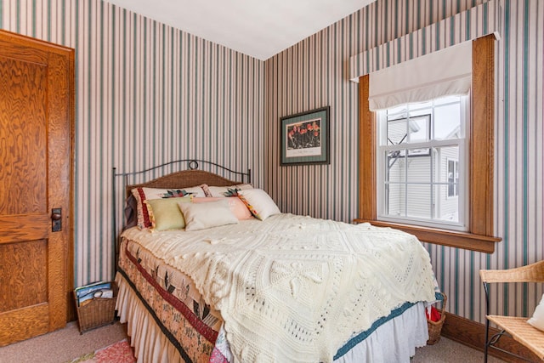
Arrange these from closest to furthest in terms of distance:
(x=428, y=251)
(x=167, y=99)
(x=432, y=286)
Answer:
1. (x=432, y=286)
2. (x=428, y=251)
3. (x=167, y=99)

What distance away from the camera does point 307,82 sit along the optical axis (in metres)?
3.21

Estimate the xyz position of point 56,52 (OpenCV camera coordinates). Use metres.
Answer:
(-1.73, -1.04, 2.27)

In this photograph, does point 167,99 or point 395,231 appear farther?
point 167,99

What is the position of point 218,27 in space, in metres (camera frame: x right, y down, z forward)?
(-0.56, -1.60, 2.93)

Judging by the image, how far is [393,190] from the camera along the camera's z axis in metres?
2.59

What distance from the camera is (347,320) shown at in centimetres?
132

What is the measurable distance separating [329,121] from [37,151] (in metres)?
2.57

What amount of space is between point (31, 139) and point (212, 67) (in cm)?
187

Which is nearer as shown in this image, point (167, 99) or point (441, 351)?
point (441, 351)

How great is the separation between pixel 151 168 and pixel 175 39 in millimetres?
1382

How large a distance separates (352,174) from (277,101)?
57.0 inches

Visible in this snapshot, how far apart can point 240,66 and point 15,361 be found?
3.35m

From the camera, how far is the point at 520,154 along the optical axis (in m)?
1.84

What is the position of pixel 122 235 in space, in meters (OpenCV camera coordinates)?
(-1.29, 0.46, 2.44)

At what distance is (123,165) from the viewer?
8.65ft

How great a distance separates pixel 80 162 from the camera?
2.40 meters

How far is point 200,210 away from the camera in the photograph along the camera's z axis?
2.31m

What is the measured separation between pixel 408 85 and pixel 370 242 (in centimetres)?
142

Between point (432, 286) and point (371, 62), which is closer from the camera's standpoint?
point (432, 286)

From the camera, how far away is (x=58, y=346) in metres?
2.01

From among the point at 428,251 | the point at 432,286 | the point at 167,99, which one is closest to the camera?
the point at 432,286

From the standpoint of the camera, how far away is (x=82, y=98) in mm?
2404
